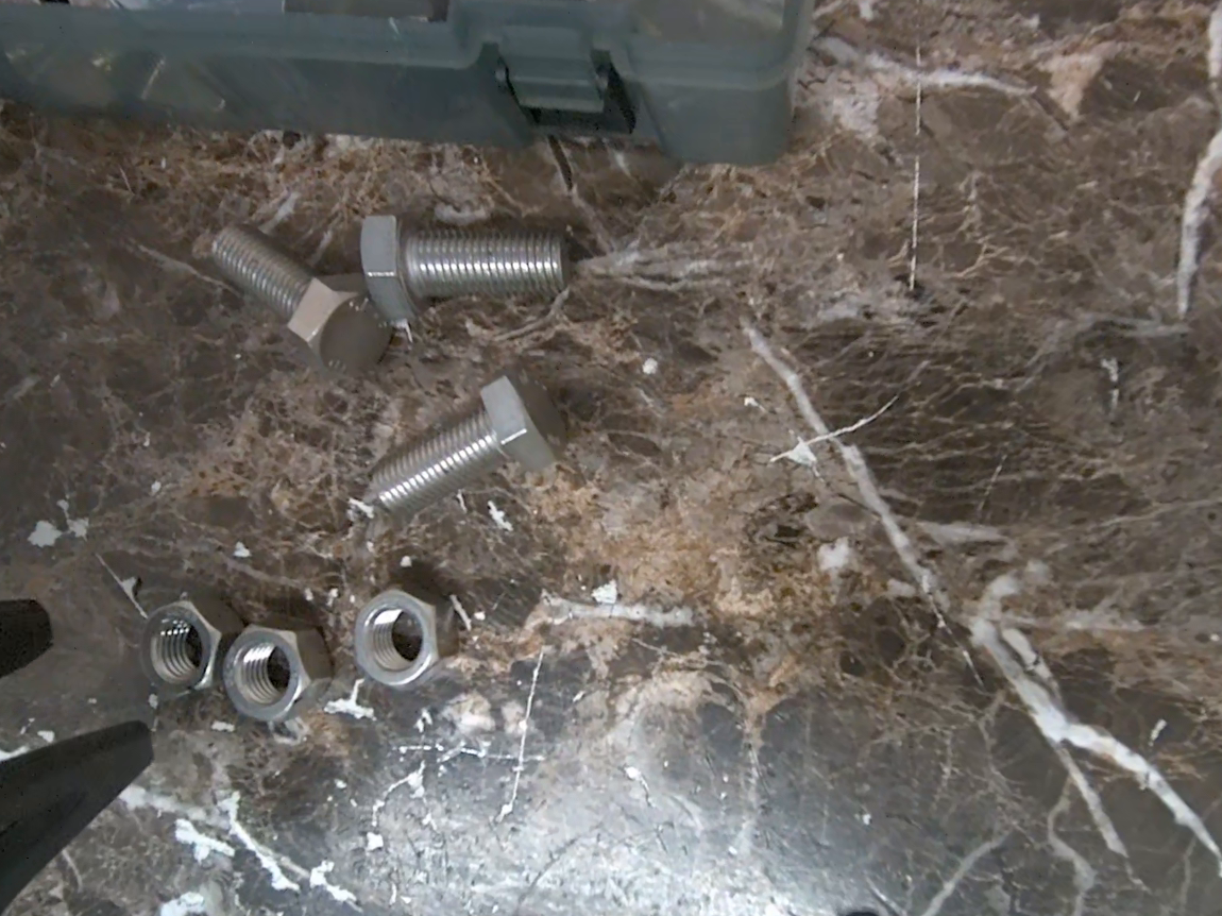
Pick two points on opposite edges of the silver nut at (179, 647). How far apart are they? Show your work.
Real size ≈ 2.8 cm
Endpoints: (141, 660), (242, 628)
Apparent size = √((242 - 141)² + (660 - 628)²) = 106 px
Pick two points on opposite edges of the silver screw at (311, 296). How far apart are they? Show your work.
Real size ≈ 5.1 cm
Endpoints: (240, 226), (378, 361)
Apparent size = √((378 - 240)² + (361 - 226)²) = 193 px
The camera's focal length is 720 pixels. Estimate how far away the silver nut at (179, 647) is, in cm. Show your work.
Distance = focal length × real size / apparent size = 720 × 2.8 / 106 = 19.0 cm
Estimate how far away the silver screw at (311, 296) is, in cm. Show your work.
Distance = focal length × real size / apparent size = 720 × 5.1 / 193 = 19.0 cm
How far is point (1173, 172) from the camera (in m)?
0.18
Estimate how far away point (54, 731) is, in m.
0.22
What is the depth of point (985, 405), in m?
0.18
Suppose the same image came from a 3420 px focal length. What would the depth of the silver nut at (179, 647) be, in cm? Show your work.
Distance = focal length × real size / apparent size = 3420 × 2.8 / 106 = 90.3 cm
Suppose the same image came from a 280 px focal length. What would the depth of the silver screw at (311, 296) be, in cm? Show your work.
Distance = focal length × real size / apparent size = 280 × 5.1 / 193 = 7.4 cm
